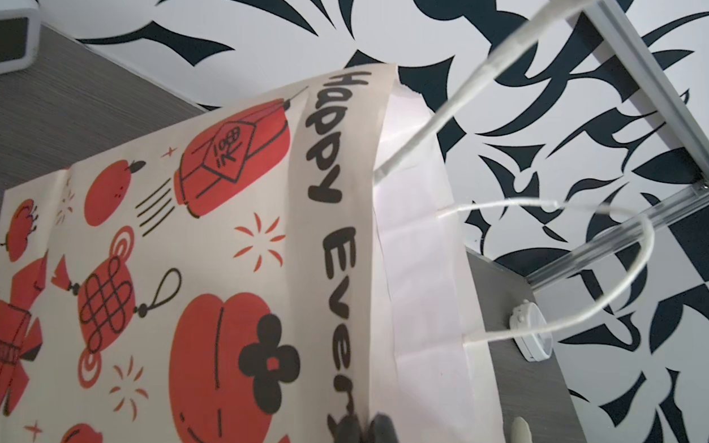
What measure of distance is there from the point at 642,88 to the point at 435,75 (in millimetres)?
329

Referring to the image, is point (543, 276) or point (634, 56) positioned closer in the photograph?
point (634, 56)

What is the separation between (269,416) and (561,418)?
77.1cm

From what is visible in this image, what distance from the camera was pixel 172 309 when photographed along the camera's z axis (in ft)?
0.446

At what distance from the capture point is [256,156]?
0.138 meters

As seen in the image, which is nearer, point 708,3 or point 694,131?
point 708,3

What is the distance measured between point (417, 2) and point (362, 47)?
3.34 inches

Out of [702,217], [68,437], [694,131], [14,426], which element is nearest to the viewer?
[68,437]

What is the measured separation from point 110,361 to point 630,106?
29.09 inches

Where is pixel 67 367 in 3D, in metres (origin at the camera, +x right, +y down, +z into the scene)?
(-0.120, 0.057, 0.160)

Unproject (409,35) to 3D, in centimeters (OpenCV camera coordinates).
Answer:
(7.3, -23.0, 50.1)

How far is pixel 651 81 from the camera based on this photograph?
1.741ft

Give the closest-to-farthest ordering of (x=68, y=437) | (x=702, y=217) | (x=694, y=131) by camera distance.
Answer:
1. (x=68, y=437)
2. (x=694, y=131)
3. (x=702, y=217)

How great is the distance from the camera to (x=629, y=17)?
493mm

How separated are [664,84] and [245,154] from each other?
645 millimetres

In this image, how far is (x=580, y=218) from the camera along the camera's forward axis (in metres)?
0.808

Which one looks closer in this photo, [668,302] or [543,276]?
[668,302]

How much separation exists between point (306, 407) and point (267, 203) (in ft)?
0.202

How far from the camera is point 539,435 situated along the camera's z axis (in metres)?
0.625

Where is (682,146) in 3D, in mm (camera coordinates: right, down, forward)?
(586, -124, 664)

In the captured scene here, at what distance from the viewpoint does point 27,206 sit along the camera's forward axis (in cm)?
22.0

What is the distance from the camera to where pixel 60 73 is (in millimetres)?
408

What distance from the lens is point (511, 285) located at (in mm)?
849
